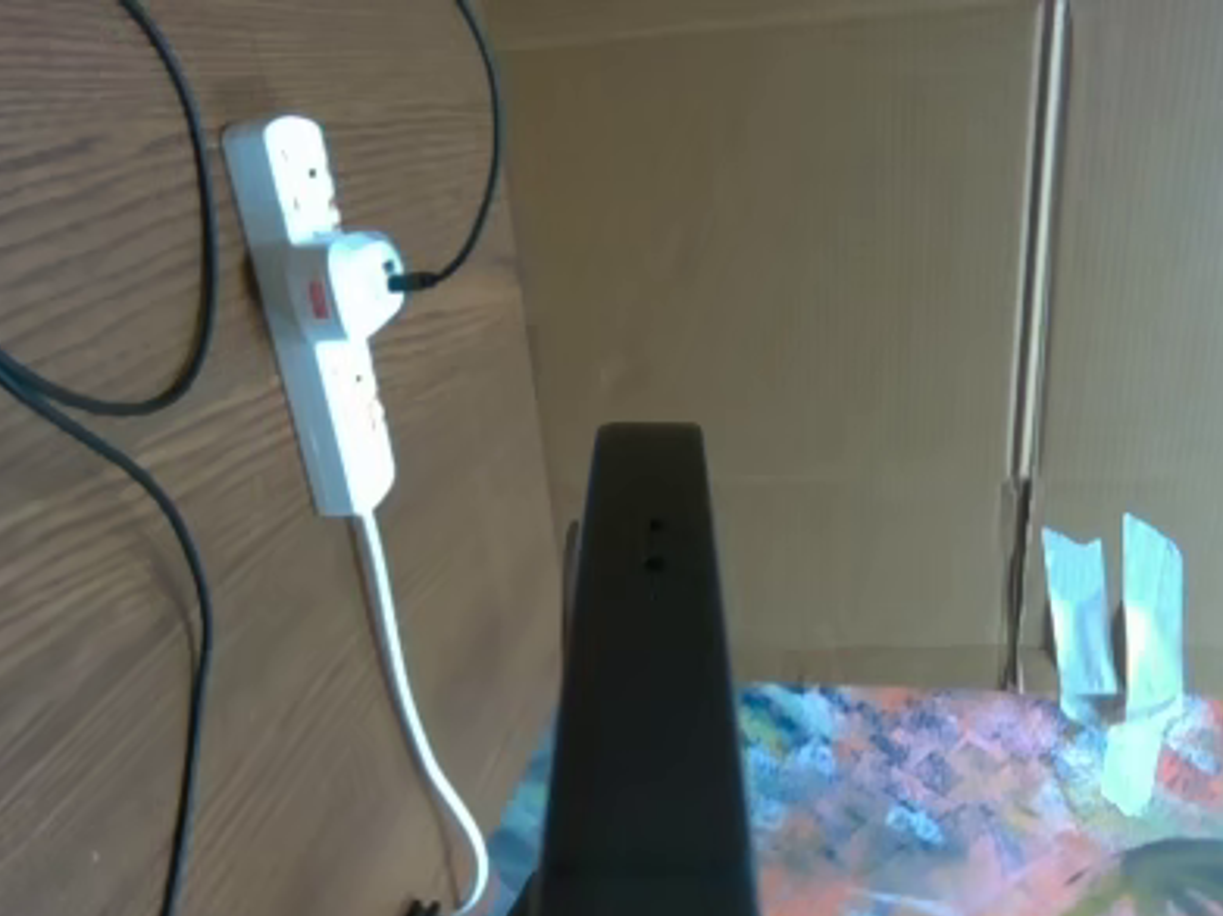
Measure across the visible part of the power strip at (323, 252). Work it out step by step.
Actual size ≈ 20.4 cm
Opposite edges: (288, 116), (385, 491)
Size in pixels = √((385 - 288)² + (491 - 116)²) = 387 px
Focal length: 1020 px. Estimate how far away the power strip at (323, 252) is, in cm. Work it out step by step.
Distance = focal length × actual size / size in pixels = 1020 × 20.4 / 387 = 53.8 cm
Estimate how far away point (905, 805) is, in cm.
109.2
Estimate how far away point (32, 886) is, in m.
0.376
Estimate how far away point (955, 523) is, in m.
0.939
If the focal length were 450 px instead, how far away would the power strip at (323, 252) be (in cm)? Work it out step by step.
Distance = focal length × actual size / size in pixels = 450 × 20.4 / 387 = 23.7 cm
